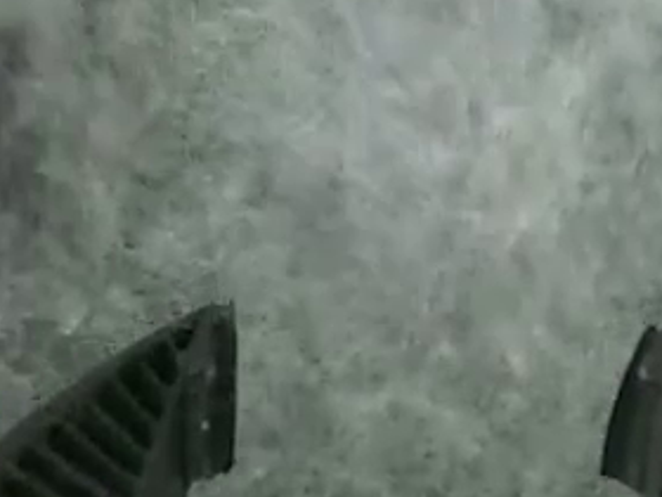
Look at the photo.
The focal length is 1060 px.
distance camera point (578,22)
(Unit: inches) 5.7 inches
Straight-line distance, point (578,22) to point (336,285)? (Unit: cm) 4.9 centimeters
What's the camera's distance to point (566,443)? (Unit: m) 0.145 meters
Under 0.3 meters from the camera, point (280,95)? yes
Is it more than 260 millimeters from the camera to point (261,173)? no
